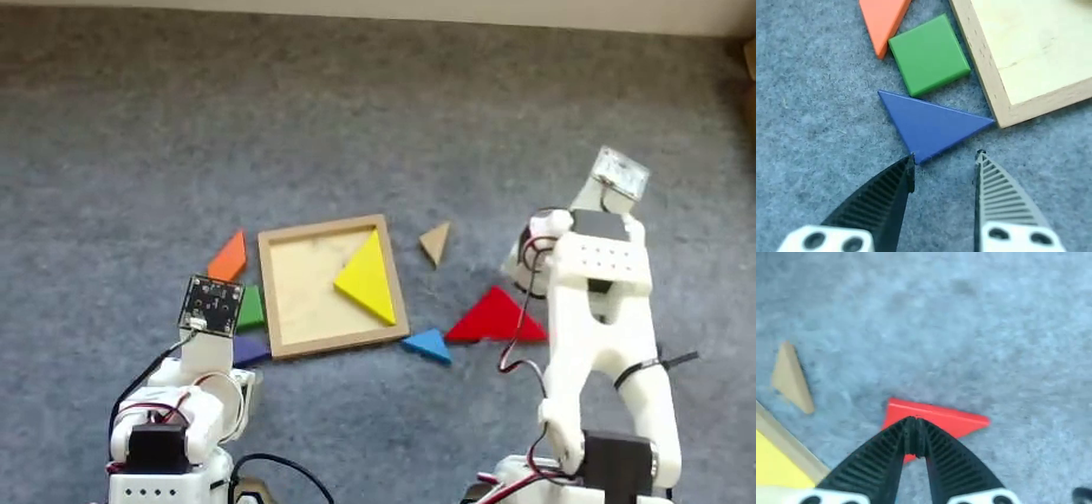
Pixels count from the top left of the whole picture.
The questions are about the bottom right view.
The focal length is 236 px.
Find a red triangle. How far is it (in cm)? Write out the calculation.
Position in the image: (939, 416)
Opposite edges: (886, 413), (988, 425)
Span in the image = sqrt((988 - 886)**2 + (425 - 413)**2) = 103 px
True span ~ 6.8 cm
Depth = focal length * true span / span in the image = 236 * 6.8 / 103 = 15.6 cm
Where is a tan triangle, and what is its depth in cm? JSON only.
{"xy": [790, 378], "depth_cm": 16.2}
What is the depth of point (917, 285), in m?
0.145
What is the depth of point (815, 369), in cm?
16.8
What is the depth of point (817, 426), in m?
0.179
